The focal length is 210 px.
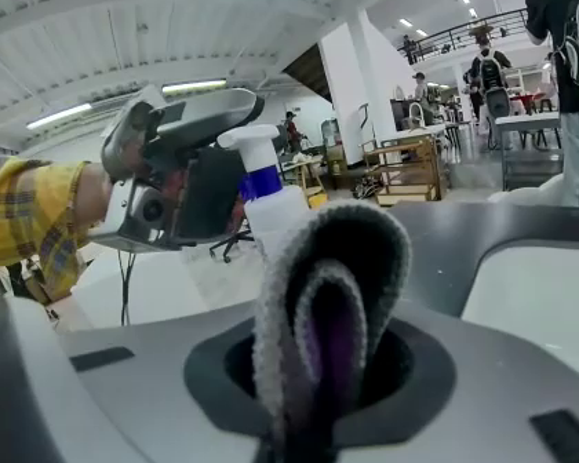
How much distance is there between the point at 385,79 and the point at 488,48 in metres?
1.50

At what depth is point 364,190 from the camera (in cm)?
255.9

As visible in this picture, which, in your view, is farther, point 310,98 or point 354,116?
point 310,98

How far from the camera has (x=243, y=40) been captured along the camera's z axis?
2.52 metres

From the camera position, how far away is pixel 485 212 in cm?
22.5

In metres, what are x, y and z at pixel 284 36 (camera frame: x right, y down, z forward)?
(-0.212, -3.242, 2.605)

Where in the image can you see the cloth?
(326,312)

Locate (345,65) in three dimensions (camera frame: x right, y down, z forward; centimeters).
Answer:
(87.6, -280.0, 274.3)

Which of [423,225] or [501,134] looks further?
[501,134]

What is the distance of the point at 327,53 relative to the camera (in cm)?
260.1

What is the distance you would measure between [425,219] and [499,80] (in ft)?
9.95

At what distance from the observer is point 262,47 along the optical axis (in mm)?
2862

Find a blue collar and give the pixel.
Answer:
(261, 181)

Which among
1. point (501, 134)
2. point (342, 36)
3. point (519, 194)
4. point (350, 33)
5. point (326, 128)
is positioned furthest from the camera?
point (326, 128)

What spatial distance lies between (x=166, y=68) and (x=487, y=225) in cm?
417.1

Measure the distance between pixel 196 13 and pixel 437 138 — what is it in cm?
323.0

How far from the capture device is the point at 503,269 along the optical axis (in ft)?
0.46

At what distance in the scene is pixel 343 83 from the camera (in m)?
2.84

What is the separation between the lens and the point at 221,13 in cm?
174.5
